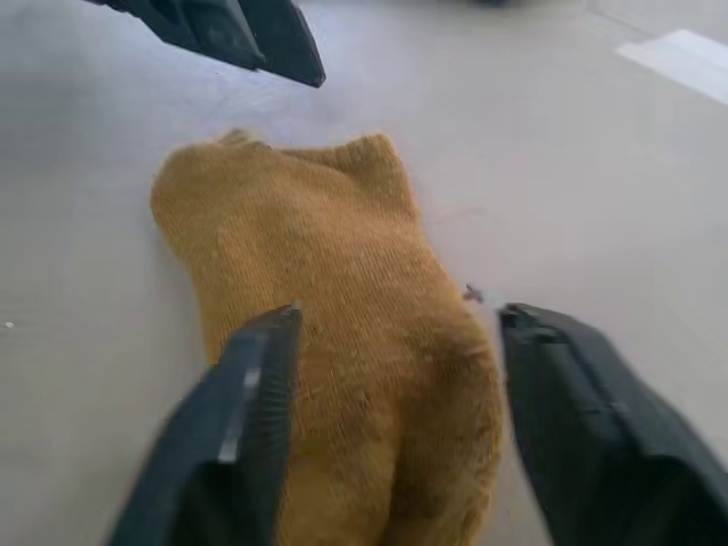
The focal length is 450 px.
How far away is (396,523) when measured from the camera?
0.094m

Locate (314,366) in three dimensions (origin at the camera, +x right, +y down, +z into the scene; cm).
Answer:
(-1.0, 2.2, 10.7)

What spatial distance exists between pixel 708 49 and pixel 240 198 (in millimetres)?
272

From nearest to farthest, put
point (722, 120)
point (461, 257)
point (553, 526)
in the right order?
point (553, 526)
point (461, 257)
point (722, 120)

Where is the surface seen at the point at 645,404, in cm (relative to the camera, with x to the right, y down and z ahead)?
(4.1, 1.8, 6.3)

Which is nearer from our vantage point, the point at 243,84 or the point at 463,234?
the point at 463,234

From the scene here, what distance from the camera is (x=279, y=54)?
0.177 metres

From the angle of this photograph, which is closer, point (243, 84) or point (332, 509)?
point (332, 509)

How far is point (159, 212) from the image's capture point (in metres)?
0.154

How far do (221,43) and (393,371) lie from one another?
0.145 metres

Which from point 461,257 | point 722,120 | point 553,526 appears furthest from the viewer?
point 722,120

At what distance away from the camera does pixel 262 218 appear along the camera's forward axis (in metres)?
0.139

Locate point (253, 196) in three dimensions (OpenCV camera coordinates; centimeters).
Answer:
(-3.4, -2.6, 14.6)

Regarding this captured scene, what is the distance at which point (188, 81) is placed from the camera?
0.227m

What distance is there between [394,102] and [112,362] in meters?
0.162

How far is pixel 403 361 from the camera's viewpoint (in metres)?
0.106

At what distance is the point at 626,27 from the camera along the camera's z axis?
262 millimetres

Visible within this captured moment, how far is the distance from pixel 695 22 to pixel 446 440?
31.0 centimetres

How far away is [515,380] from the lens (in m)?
0.090

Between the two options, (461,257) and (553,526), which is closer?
(553,526)

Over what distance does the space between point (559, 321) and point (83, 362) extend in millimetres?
126

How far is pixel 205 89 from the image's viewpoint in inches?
8.73

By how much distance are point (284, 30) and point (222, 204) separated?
3.00 inches
